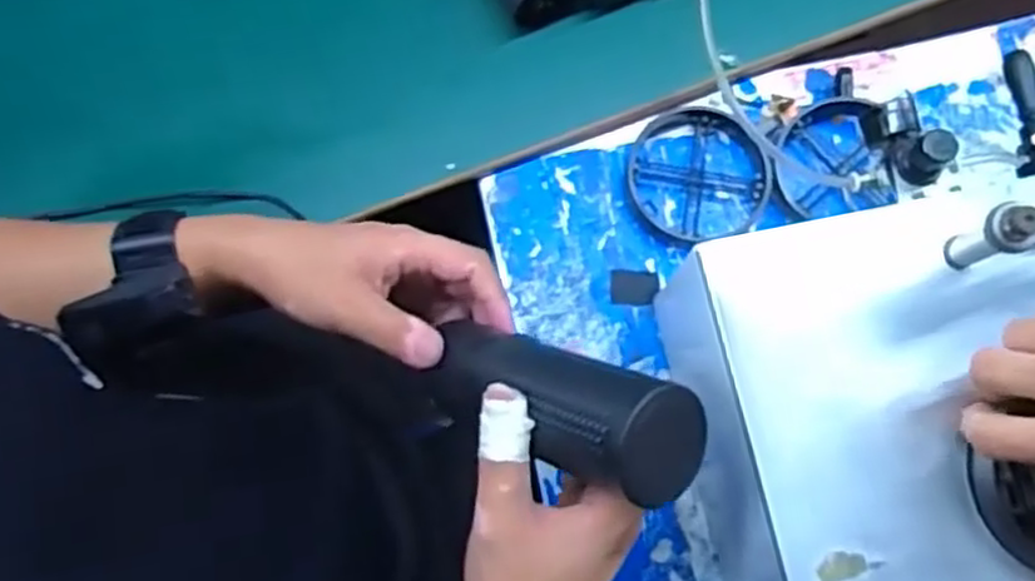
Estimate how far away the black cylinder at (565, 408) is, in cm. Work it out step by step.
Opposite edges: (426, 372), (702, 461)
Actual span ≈ 13.8 cm
Apparent span = sqrt((702 - 426)^2 + (461 - 372)^2) = 290 px
Focal length ≈ 850 px
Distance from the camera = focal length * actual span / apparent span = 850 * 13.8 / 290 = 40.4 cm
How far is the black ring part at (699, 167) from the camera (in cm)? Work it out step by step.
Opposite edges: (625, 175), (773, 175)
Actual span ≈ 10.3 cm
Apparent span = 773 - 625 = 148 px
Distance from the camera = focal length * actual span / apparent span = 850 * 10.3 / 148 = 59.2 cm
